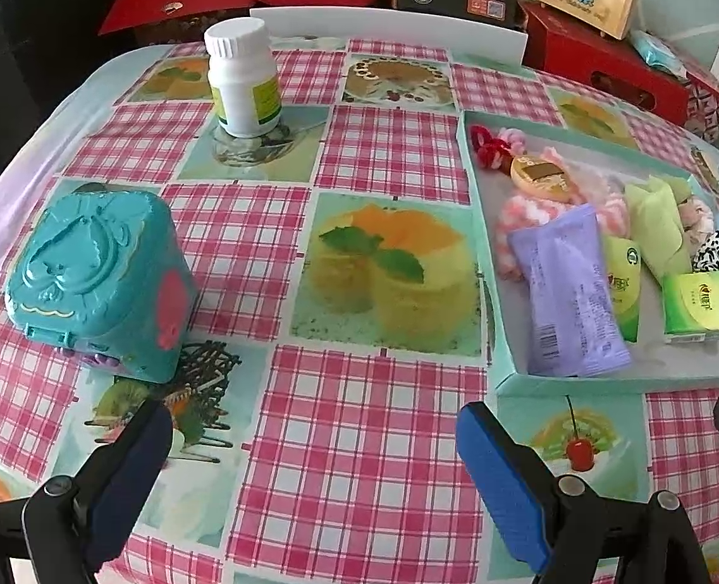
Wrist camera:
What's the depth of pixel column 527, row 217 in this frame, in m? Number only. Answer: 0.240
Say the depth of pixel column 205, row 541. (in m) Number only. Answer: 0.151
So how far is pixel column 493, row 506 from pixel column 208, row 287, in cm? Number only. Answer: 21.0
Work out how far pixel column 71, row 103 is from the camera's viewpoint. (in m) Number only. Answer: 0.360
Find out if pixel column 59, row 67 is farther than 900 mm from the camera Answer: no
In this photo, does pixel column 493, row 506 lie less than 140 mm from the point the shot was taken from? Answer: yes
